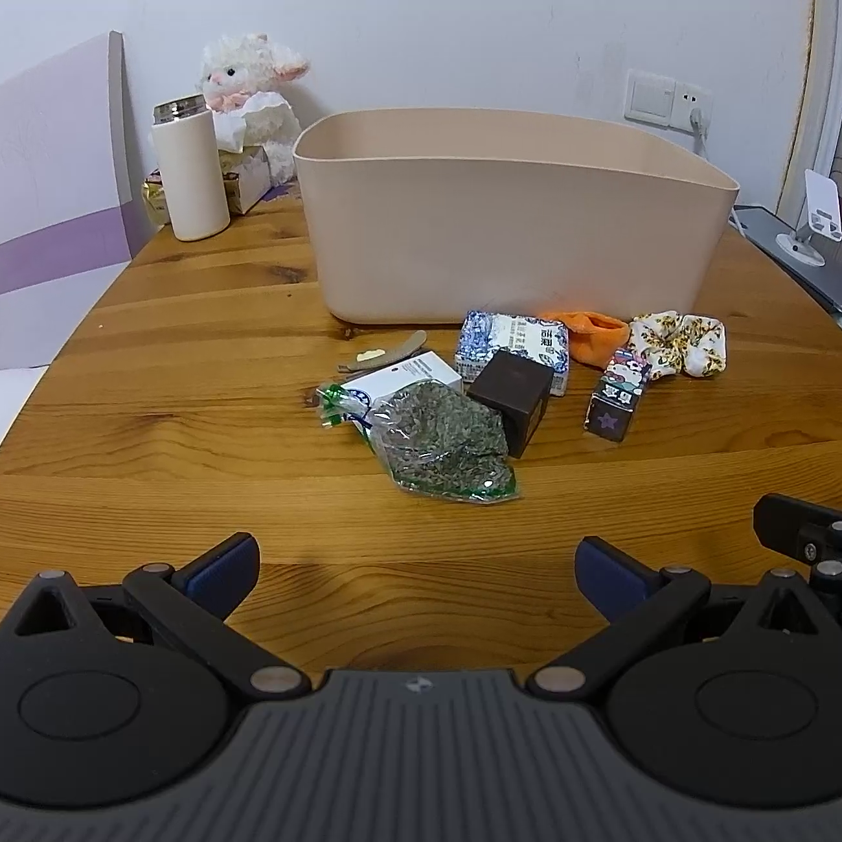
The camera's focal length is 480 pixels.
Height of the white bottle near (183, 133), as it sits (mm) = 144
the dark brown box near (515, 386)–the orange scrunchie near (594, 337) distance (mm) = 75
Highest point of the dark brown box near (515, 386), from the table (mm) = 32
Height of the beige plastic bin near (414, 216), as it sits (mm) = 118
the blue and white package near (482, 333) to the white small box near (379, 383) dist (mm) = 68
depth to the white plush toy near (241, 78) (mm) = 467
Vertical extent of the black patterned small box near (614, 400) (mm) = 25
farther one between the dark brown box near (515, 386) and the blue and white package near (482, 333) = blue and white package
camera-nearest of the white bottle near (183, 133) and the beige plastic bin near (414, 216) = beige plastic bin
